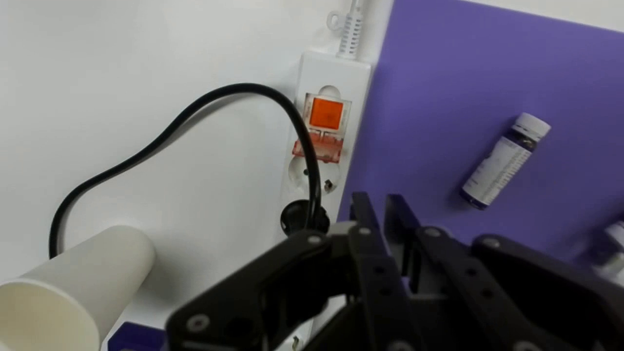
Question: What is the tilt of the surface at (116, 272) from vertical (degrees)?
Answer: 10°

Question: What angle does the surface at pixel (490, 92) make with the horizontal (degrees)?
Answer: 1°

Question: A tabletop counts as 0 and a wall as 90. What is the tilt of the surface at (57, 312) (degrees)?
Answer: 1°

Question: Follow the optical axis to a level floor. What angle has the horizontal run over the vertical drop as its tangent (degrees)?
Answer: 21°

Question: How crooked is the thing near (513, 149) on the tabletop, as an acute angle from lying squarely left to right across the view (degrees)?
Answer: 61°

